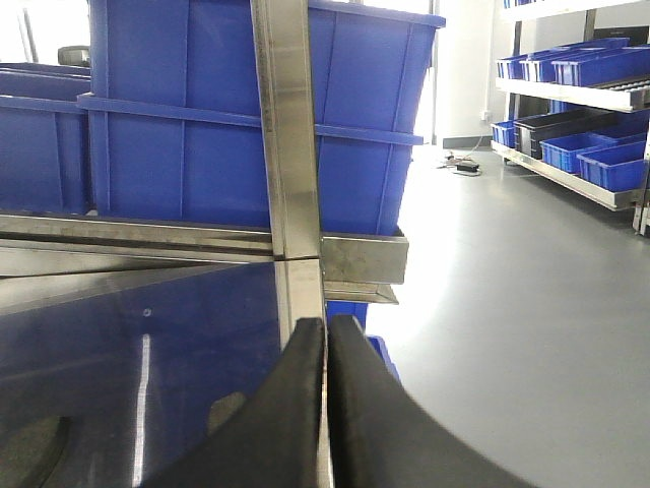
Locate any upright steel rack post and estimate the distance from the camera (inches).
(289,133), 24.3 inches
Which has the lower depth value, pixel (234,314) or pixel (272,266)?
Pixel (234,314)
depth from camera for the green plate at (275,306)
Not found
